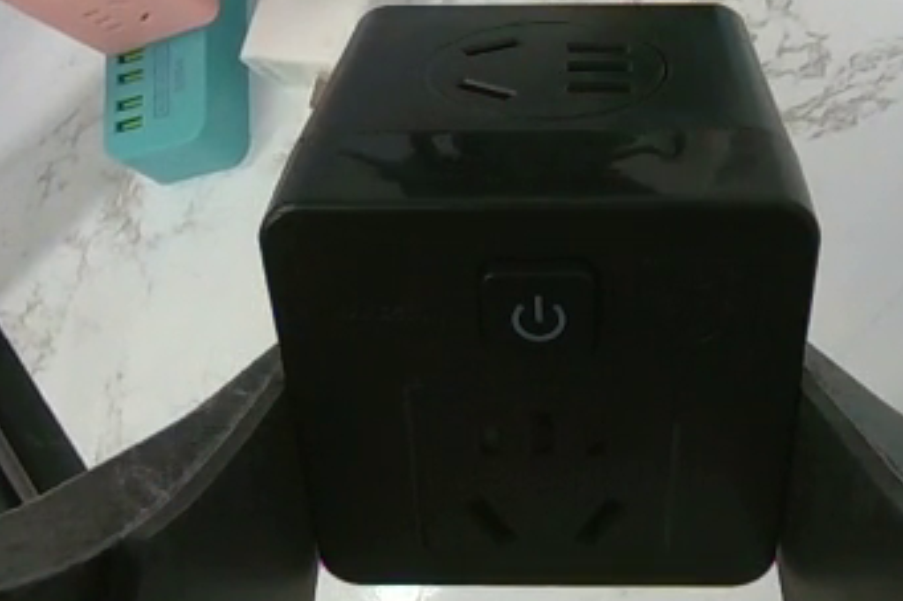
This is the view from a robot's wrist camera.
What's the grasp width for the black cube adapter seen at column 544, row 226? Probably around 5.7 centimetres.
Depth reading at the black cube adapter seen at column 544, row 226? Its depth is about 10.4 centimetres.
